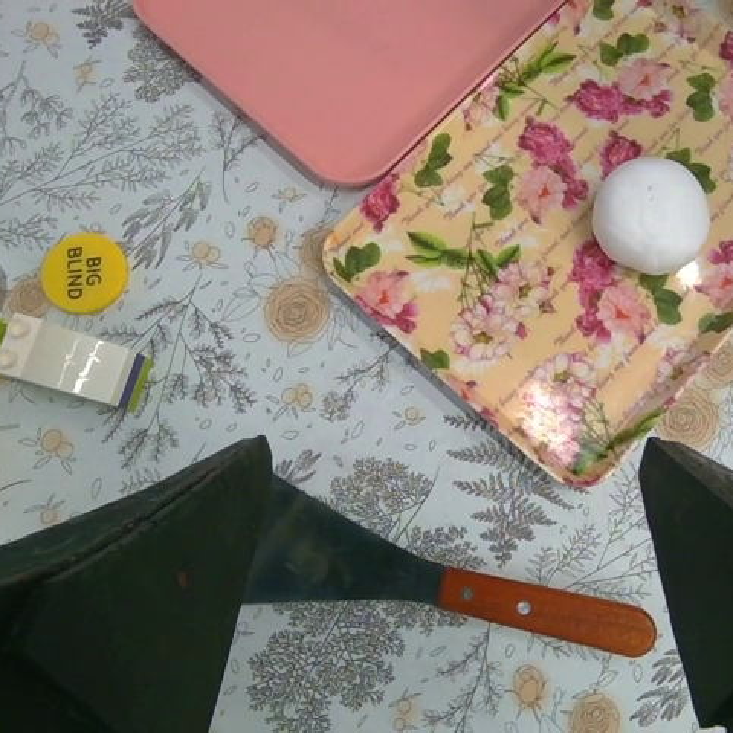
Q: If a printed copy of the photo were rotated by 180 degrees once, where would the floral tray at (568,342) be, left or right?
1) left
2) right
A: 1)
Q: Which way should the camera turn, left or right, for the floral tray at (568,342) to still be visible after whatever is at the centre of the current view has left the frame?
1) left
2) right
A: 2)
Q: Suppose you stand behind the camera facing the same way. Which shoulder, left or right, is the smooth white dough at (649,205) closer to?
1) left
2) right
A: 2)
